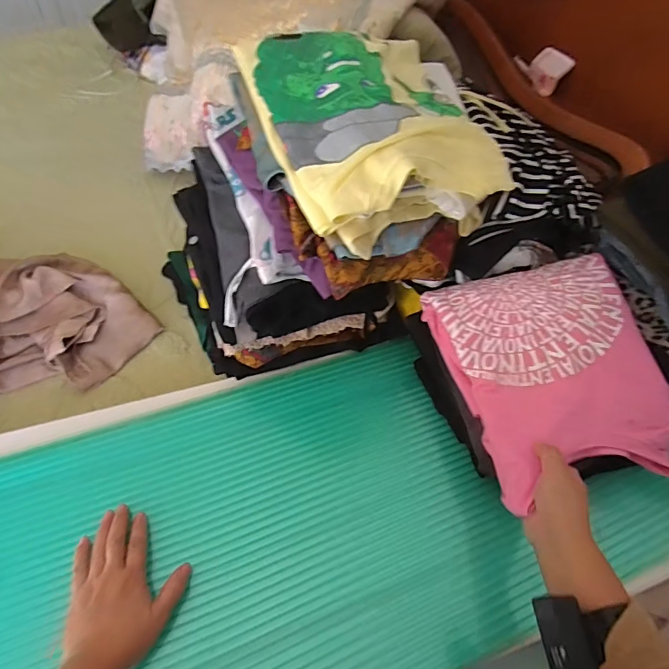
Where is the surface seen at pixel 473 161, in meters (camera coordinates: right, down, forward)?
(0.150, -0.187, 0.487)

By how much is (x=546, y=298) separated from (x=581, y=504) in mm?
262

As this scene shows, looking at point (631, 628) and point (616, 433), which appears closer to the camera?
point (631, 628)

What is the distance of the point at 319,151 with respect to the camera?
48.5 cm

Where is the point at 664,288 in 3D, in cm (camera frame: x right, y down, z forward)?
(41.3, -5.7, 56.6)

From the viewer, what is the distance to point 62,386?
0.713 meters

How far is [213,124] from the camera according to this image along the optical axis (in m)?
0.643

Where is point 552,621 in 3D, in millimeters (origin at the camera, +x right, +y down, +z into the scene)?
(170, 224, 354)

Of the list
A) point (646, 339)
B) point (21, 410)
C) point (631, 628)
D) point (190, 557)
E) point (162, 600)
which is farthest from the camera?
point (21, 410)

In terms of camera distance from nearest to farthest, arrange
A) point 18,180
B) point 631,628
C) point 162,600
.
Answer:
point 631,628 < point 162,600 < point 18,180

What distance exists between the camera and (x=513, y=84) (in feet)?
2.906

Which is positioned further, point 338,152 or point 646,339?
point 646,339

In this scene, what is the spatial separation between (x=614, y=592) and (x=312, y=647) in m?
0.292

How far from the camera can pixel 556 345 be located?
570 millimetres

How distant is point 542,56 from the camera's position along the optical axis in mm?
901

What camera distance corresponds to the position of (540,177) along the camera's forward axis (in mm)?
587

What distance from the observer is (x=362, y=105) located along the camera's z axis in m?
0.498

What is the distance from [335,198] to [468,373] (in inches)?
11.00

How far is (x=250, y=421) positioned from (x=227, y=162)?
1.186 ft

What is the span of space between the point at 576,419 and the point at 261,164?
1.561ft

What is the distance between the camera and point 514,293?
23.53 inches

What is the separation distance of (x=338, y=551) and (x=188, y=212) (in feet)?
1.816
